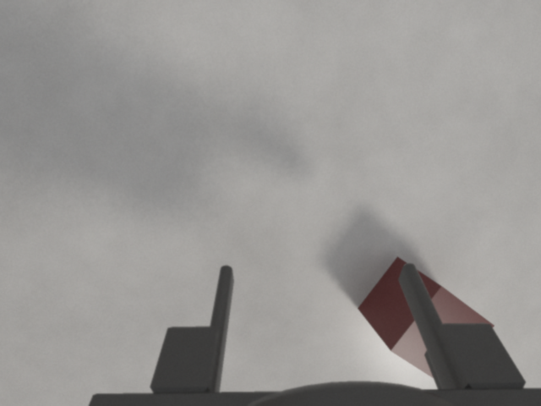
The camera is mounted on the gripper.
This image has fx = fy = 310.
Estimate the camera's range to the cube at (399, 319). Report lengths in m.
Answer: 0.139 m
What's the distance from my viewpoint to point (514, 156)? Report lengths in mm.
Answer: 164 mm
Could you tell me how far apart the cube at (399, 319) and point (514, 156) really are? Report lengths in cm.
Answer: 11.0 cm
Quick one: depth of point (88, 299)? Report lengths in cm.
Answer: 14.9 cm
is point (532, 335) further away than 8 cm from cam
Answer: Yes
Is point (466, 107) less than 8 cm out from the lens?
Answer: No
